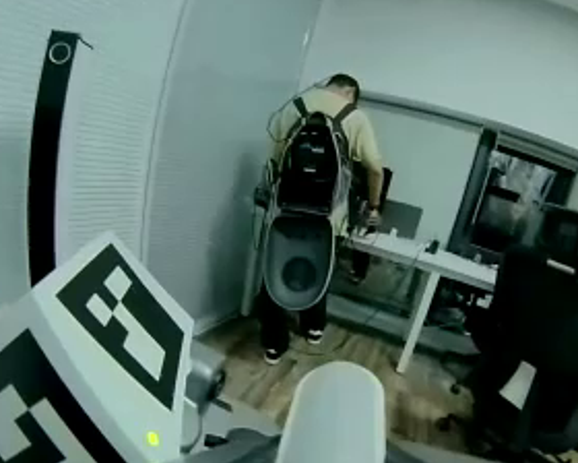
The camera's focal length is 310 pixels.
The camera's distance to the point at (426, 203) is greater than its distance to the point at (548, 449) by 168 cm.
The point at (263, 309) sits 168 cm from the camera.
Between the point at (494, 149) and the point at (100, 87), the one that comes first in depth is the point at (100, 87).
Relative to the camera, the point at (223, 104) sits at a depth of 158 cm.
The distance from the camera to the point at (265, 118) is 199 cm.
